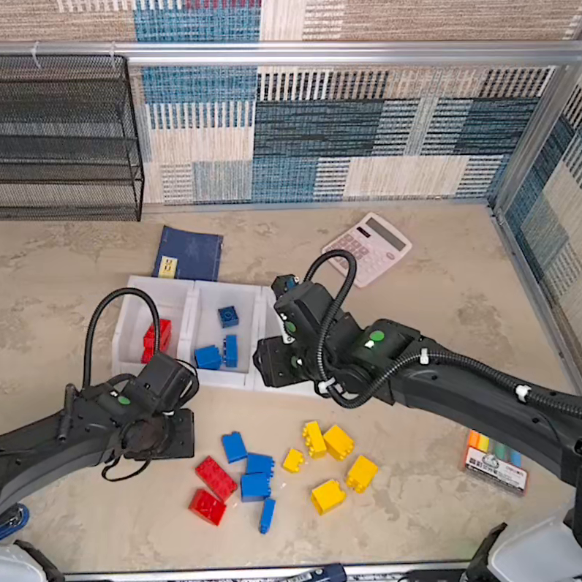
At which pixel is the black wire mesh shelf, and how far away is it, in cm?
(28, 136), 111.8 cm
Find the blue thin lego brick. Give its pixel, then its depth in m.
(270, 505), 0.818 m
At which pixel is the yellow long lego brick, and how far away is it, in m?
(315, 441), 0.868 m
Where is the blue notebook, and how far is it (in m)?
(186, 254), 1.132 m
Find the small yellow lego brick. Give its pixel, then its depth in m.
(293, 460), 0.865 m
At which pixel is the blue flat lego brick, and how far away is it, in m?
(254, 486), 0.851 m
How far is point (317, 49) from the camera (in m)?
0.964
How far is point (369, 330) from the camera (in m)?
0.619
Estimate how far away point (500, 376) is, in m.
0.519
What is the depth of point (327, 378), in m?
0.617
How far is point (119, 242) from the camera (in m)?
1.172
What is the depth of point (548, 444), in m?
0.470
